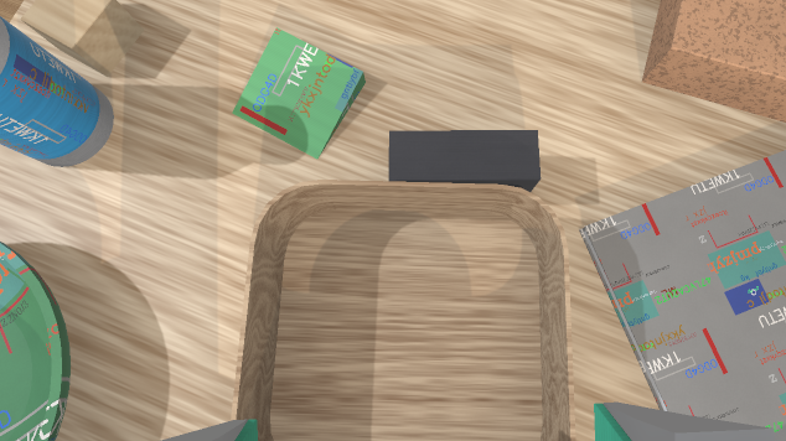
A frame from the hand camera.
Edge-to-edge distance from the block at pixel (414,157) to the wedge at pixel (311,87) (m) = 0.04
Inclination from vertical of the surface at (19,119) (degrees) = 0
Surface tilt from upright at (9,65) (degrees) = 1
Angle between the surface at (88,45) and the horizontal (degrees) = 90
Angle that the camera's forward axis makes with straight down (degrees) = 11
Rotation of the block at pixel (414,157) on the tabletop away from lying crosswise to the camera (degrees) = 0
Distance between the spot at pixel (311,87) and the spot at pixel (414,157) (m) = 0.08
